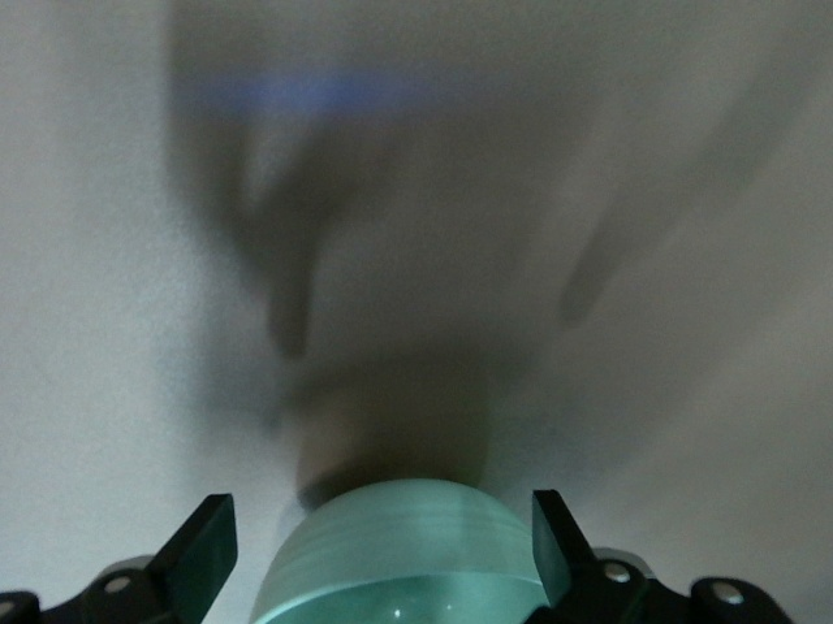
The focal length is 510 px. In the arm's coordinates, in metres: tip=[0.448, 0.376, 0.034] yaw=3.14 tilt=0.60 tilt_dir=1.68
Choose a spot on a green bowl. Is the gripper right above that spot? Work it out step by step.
Green bowl: at (391, 558)
Where the gripper would land: (382, 407)
Gap right in the image ≈ 0.000 m
Gap up in the image ≈ -0.011 m
Image right, in the arm's axes = (cos(yaw), sin(yaw)) = (cos(3.14), sin(3.14)) = (-1.000, 0.002)
Image up, in the arm's axes = (-sin(yaw), cos(yaw)) = (-0.002, -1.000)
Move = gap right × image right + gap up × image up = 0.000 × (-1.000, 0.002) + (-0.011) × (-0.002, -1.000) = (0.000, 0.011) m
Target = tip + move = (0.448, 0.376) + (0.000, 0.011) = (0.448, 0.387) m
Length of the move = √(0.000² + 0.011²) = 0.011 m
Lined up (within 0.02 m)? 0.011 < 0.02, so yes
